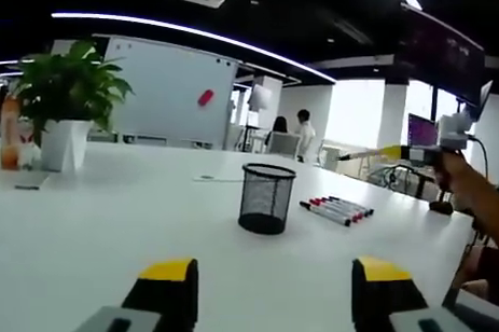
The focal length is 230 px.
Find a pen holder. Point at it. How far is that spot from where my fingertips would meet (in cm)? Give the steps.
Where the fingertips would meet: at (264, 250), depth ≈ 12.4 cm
Pen holder: at (267, 183), depth ≈ 33.7 cm
Forward = object depth - fingertip depth = 33.7 - 12.4 = 21.3 cm
Right of the fingertips ≈ 0.2 cm
Down from the fingertips ≈ -1.9 cm
Distance = √(forward² + right² + down²) = √(21.3² + 0.2² + (-1.9)²) = 21.4 cm
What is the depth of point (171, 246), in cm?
26.5
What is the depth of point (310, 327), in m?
0.168
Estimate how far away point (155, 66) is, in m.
1.184
